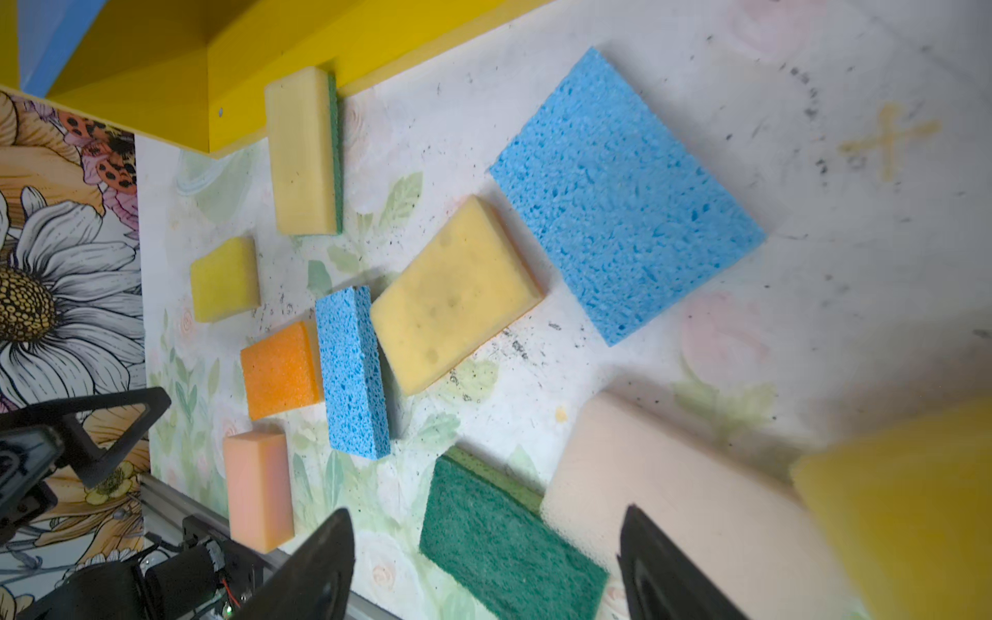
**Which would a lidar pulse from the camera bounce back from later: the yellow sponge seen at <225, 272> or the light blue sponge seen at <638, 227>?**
The yellow sponge

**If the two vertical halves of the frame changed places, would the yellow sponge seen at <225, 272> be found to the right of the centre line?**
Yes

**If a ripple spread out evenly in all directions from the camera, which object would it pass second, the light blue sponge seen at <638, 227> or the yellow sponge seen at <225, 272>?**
The yellow sponge

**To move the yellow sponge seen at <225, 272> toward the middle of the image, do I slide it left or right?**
Right

